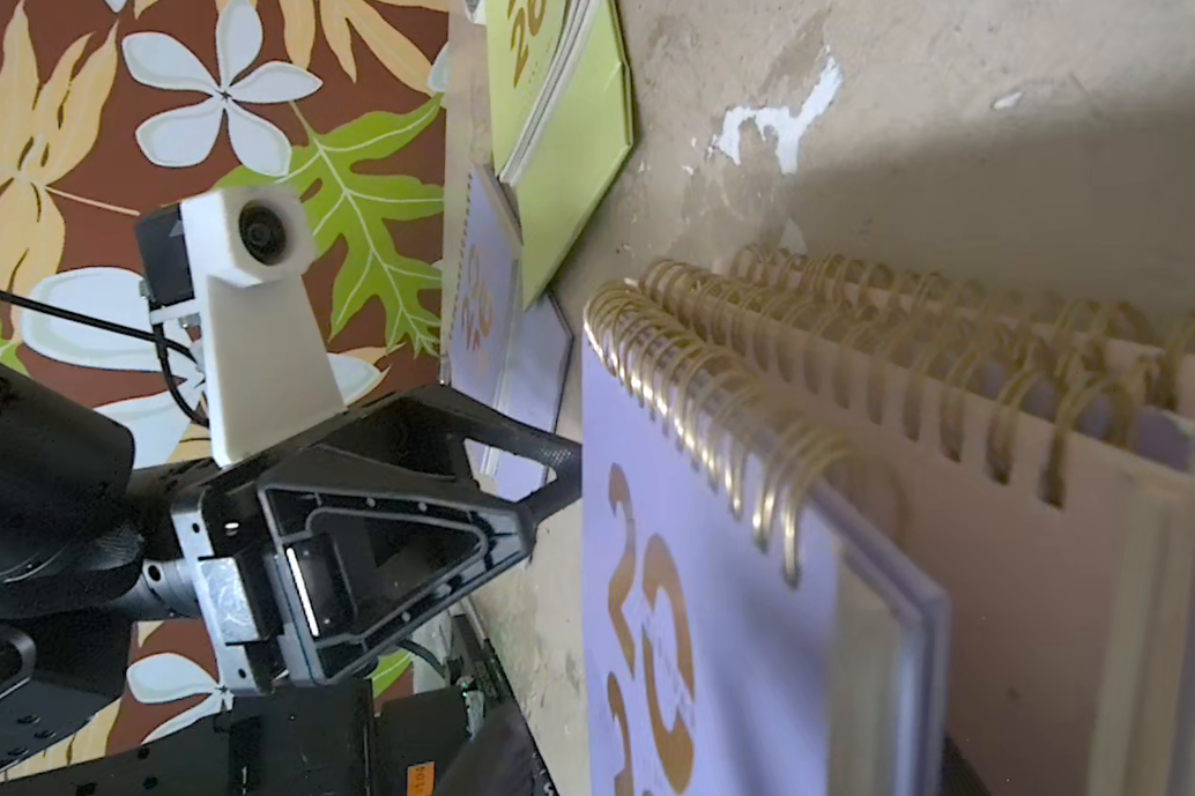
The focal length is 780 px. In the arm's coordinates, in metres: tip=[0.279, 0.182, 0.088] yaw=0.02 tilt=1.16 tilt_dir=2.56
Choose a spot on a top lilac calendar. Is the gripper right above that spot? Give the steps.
Top lilac calendar: pixel (697, 655)
Where the gripper would land: (743, 738)
Error right in the picture: about -0.019 m
Error up in the picture: about 0.004 m
Picture right, in the arm's axes = (cos(yaw), sin(yaw)) = (cos(0.02), sin(0.02)) = (1.000, 0.020)
Picture up, in the arm's axes = (-sin(yaw), cos(yaw)) = (-0.020, 1.000)
Move = error right * picture right + error up * picture up = -0.019 * (1.000, 0.020) + 0.004 * (-0.020, 1.000) = (-0.019, 0.004) m
New position = tip + move = (0.279, 0.182) + (-0.019, 0.004) = (0.260, 0.186) m
Length of the move = sqrt((-0.019)^2 + 0.004^2) = 0.019 m
Lined up (within 0.02 m)? 0.019 < 0.02, so yes
